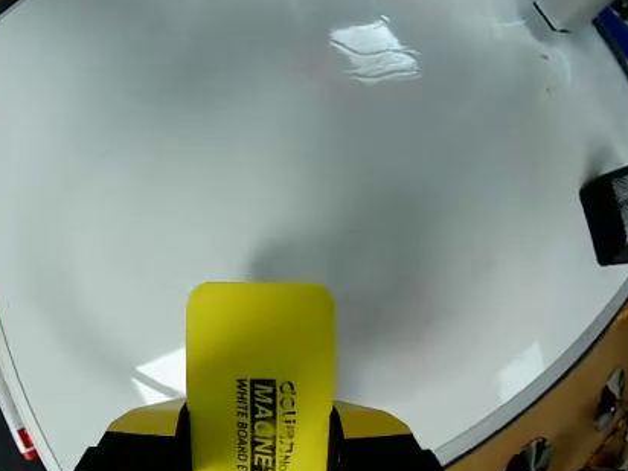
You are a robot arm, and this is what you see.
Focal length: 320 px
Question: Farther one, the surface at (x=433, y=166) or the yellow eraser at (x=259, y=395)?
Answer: the surface at (x=433, y=166)

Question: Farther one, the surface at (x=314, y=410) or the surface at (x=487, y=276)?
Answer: the surface at (x=487, y=276)

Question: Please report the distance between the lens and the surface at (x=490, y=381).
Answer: 17.9 centimeters

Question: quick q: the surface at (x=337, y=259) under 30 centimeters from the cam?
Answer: yes

